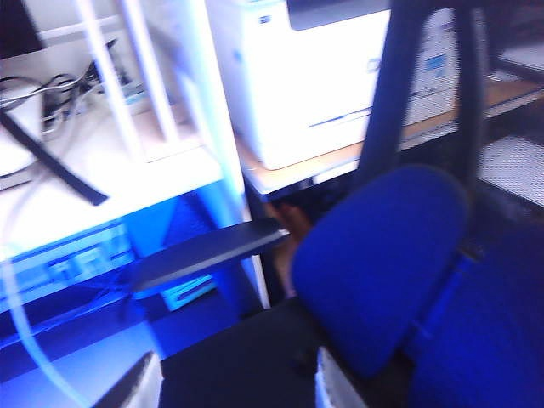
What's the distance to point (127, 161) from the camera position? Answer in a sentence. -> That's 70.8 cm.
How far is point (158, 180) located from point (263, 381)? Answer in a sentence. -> I get 37.2 cm.
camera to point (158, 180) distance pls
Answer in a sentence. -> Point (158, 180) sits about 64.3 cm away.
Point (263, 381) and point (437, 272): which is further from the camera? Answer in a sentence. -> Point (263, 381) is further away.
